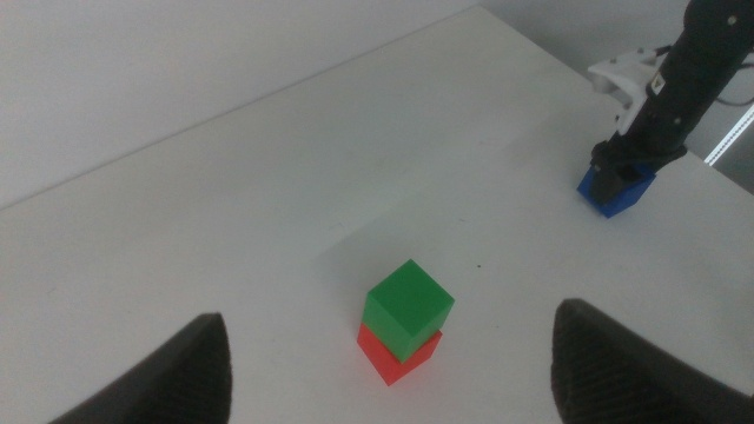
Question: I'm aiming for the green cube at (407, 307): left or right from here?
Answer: My answer: right.

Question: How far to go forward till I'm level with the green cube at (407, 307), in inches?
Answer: 9.7 in in the pointing direction.

